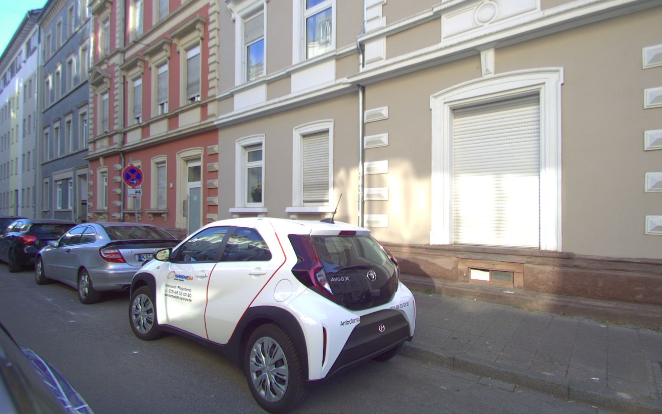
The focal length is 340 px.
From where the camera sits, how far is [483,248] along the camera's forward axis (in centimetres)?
579

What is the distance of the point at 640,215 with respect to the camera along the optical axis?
4.49 m

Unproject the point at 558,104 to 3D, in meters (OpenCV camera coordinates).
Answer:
(3.44, -1.47, 5.10)

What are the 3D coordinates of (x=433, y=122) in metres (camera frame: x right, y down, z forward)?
(1.95, -1.47, 6.24)

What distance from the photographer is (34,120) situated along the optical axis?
25.7 m

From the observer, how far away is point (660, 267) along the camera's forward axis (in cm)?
430

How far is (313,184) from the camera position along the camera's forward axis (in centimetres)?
858

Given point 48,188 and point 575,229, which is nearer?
point 575,229

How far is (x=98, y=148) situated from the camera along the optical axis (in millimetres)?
16868

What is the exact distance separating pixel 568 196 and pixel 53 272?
941cm

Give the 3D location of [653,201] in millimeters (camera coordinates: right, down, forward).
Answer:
(4220, -50, 4428)

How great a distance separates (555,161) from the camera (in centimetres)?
513

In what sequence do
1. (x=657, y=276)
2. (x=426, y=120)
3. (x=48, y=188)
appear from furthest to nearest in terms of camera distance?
1. (x=48, y=188)
2. (x=426, y=120)
3. (x=657, y=276)

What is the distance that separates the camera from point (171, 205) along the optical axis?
12.7 meters

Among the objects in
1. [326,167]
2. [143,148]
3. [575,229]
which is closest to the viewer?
[575,229]

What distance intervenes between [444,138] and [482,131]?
629 mm

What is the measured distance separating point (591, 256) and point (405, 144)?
337 cm

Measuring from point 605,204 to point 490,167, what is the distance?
169 cm

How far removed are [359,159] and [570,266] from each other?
4083 mm

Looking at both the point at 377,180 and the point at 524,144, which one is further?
the point at 377,180

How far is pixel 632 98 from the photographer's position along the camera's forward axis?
4563mm

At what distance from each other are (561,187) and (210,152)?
9.44 metres

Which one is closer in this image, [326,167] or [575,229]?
[575,229]
